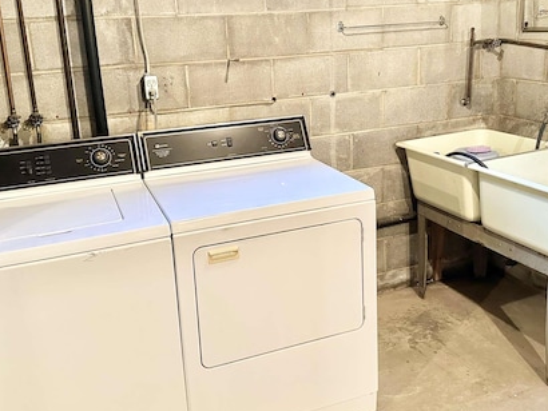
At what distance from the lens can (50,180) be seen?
7.01 feet

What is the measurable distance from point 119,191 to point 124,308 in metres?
0.53

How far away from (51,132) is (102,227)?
837 millimetres

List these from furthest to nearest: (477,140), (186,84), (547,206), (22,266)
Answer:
(477,140) > (186,84) > (547,206) > (22,266)

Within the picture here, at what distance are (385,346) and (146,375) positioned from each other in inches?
48.2

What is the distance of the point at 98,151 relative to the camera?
2211 millimetres

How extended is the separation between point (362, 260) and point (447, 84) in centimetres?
136

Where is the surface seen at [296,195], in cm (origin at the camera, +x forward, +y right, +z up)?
(193, 7, 3)

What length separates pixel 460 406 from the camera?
7.39ft

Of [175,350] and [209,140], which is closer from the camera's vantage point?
[175,350]

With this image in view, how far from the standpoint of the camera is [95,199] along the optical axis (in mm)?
2036

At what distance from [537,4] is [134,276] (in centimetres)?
225

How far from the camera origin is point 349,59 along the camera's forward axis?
107 inches

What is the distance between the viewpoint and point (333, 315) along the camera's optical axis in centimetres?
202

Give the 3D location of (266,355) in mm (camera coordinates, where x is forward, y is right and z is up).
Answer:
(1960, -22, -484)

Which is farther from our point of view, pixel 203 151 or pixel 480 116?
pixel 480 116

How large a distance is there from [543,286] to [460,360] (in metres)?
0.82

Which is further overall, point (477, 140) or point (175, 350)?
point (477, 140)

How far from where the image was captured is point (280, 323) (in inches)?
76.5

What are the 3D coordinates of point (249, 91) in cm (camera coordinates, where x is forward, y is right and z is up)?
(260, -11, 51)

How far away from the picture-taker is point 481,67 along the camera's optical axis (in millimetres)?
2983

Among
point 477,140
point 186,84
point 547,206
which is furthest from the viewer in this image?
point 477,140

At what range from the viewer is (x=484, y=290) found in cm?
312
